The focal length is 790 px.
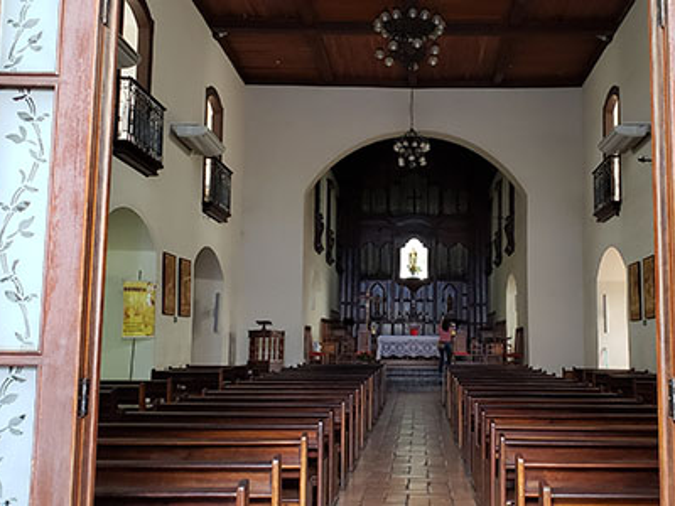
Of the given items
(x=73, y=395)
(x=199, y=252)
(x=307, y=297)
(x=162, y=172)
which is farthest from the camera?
(x=307, y=297)

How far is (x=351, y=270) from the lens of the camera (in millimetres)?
23706

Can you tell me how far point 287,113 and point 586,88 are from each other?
221 inches

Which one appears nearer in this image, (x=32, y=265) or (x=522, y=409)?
(x=32, y=265)

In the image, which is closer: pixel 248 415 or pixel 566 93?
pixel 248 415

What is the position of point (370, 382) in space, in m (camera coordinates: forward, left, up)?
(10.10, -0.43, -1.66)

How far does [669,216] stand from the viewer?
2.55 m

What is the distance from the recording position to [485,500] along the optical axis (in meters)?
5.56

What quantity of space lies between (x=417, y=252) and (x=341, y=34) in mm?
12191

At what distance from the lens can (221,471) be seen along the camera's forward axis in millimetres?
3566

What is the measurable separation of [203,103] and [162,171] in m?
2.19

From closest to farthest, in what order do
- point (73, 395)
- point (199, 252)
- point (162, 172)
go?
point (73, 395) < point (162, 172) < point (199, 252)

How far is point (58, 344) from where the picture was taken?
256cm

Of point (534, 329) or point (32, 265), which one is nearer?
point (32, 265)

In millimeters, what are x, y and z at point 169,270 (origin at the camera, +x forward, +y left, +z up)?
(10874, 2276, -241)

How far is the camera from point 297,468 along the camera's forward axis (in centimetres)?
431

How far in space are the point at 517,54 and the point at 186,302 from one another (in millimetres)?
6844

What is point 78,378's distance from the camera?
2546 millimetres

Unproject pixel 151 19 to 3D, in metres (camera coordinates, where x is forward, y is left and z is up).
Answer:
(10.02, 2.33, 2.93)

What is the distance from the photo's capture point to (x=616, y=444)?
13.2 feet

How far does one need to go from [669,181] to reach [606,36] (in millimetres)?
10597

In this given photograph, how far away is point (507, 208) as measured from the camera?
18905mm

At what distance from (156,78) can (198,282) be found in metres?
4.52
